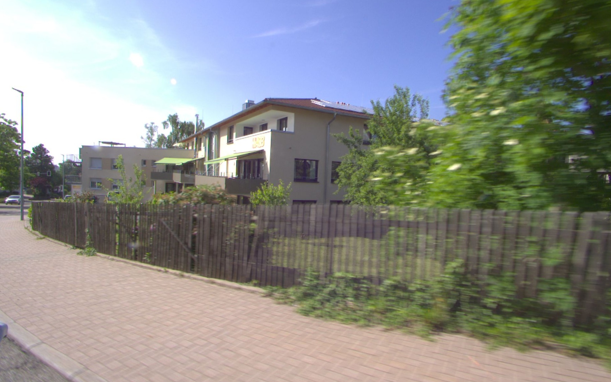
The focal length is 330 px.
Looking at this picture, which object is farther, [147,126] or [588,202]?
[147,126]

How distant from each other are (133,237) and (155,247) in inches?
36.9

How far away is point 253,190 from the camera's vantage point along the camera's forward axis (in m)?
22.5

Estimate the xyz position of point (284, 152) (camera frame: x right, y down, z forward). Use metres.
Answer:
(-1.48, -2.62, 23.45)

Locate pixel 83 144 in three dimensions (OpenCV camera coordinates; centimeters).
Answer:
(-3336, -670, 4948)

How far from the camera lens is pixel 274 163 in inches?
909

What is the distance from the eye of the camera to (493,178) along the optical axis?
4.26m

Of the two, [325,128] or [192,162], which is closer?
[325,128]

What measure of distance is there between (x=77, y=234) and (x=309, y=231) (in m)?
8.13

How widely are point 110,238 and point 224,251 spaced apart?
4.06m

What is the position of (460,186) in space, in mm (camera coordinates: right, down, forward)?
(1772, -52, 3837)

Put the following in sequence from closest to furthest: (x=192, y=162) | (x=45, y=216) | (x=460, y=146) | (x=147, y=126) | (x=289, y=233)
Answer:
(x=460, y=146), (x=289, y=233), (x=45, y=216), (x=192, y=162), (x=147, y=126)

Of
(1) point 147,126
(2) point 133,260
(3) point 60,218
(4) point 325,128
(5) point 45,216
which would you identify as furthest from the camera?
(1) point 147,126

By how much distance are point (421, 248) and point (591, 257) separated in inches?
67.4

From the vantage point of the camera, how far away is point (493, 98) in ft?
15.0

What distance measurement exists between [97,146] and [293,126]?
129ft

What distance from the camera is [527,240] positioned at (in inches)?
121

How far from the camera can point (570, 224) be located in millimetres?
3037

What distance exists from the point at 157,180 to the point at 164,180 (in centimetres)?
413

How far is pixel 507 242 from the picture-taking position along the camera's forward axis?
320 centimetres

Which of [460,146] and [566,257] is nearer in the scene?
[566,257]

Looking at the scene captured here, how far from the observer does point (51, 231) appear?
11204mm

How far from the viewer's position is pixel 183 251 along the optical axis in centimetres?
619
